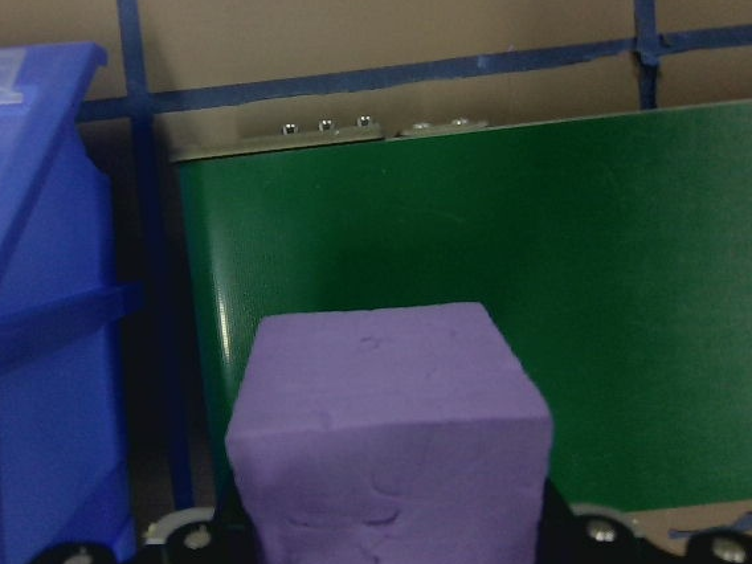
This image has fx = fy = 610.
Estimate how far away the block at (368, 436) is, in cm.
11.7
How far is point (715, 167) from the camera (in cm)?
21.4
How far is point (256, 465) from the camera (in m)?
0.118
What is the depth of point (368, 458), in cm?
12.0
